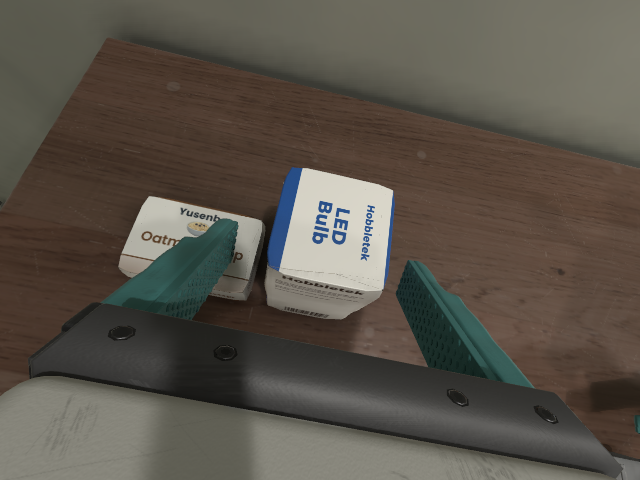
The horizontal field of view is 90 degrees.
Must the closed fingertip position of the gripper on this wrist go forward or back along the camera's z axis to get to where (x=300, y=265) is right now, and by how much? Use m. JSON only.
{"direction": "back", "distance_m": 0.036}

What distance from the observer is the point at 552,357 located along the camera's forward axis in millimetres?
274

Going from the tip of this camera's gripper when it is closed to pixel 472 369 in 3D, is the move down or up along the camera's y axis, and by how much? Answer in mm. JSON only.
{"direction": "down", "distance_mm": 31}

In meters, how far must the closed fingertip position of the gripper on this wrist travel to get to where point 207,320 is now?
0.118

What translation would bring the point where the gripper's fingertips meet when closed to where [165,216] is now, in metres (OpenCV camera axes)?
(-0.114, -0.029, 0.050)

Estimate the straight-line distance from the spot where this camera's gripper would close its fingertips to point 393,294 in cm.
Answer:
11.5

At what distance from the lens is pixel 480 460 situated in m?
0.055

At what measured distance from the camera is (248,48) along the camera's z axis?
0.331 metres

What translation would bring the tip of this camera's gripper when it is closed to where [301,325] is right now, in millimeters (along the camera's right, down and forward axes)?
(-15, 57, 69)

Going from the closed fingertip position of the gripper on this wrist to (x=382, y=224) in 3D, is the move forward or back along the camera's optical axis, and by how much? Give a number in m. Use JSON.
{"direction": "back", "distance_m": 0.022}

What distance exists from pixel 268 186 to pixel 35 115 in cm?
48.3

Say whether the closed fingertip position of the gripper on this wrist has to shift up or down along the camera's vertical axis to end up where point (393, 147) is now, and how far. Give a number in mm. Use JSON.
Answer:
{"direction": "up", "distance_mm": 107}

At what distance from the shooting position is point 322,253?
153 mm

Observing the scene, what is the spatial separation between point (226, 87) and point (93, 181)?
155 millimetres

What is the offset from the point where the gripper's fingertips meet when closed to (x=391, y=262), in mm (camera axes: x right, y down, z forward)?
(64, 9, 99)

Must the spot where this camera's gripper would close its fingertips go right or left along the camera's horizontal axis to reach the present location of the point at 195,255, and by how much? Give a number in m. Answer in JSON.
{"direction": "left", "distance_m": 0.049}

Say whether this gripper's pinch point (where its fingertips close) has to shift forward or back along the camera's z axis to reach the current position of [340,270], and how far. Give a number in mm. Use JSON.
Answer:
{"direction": "back", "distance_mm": 34}

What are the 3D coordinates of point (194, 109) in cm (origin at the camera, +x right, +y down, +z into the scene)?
(-12.3, -12.8, 31.2)

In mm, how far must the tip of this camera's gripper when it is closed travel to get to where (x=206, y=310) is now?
117

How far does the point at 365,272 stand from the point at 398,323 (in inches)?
5.23
